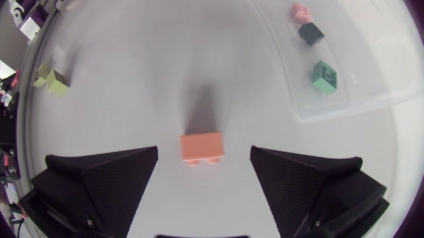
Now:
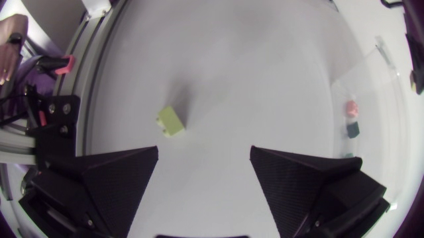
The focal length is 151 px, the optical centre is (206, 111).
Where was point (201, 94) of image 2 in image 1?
[82, 54]
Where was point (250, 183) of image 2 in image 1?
[121, 125]
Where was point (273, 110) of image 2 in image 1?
[147, 36]
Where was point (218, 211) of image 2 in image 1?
hidden
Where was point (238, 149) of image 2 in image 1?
[105, 87]
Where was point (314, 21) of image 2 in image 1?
out of view
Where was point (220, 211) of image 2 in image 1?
hidden
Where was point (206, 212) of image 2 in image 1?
hidden
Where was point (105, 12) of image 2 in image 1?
[36, 33]
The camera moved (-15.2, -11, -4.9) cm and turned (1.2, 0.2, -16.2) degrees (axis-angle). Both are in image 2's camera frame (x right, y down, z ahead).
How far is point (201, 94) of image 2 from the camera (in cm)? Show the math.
In image 1: (82, 54)
Lens distortion: too large to triangulate
Estimated depth ≈ 21.1 cm
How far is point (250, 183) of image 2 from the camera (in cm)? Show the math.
In image 1: (121, 125)
Lens distortion: too large to triangulate
Estimated depth ≈ 18.9 cm
